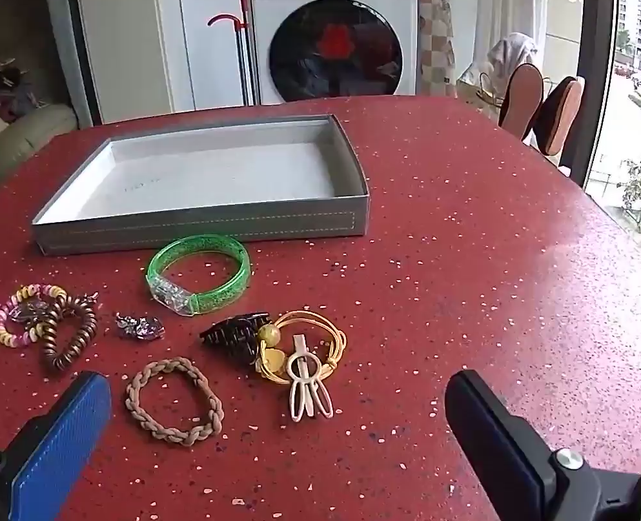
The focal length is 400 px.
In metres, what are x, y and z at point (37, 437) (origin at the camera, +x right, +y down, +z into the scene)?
(-0.062, 0.040, 0.065)

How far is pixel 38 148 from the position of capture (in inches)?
34.04

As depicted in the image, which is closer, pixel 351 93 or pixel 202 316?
pixel 202 316

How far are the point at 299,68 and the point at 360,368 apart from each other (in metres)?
1.356

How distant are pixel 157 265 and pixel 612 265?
38.3cm

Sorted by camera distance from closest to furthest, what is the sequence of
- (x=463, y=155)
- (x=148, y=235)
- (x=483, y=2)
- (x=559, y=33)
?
(x=148, y=235), (x=463, y=155), (x=483, y=2), (x=559, y=33)

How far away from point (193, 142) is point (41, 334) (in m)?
0.313

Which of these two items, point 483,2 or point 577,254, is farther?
point 483,2

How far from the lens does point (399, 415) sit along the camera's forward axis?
7.56 inches

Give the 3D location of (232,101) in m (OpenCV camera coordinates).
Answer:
(-0.332, -0.622, 1.437)

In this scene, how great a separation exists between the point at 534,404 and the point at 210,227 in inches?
10.04

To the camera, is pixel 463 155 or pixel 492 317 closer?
pixel 492 317

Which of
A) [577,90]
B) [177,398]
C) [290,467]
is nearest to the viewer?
[290,467]

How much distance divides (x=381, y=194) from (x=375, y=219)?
4.5 cm

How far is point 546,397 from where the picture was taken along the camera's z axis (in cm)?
19.4

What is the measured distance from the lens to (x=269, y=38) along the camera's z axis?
125.6cm

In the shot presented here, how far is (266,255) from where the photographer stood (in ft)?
0.980

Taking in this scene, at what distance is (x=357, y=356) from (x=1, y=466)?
0.629ft

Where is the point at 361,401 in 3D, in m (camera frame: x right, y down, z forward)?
(0.023, 0.074, 0.200)

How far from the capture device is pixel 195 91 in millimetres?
1398

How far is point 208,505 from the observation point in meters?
0.151

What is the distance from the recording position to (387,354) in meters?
0.224

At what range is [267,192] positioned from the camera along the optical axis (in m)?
0.369
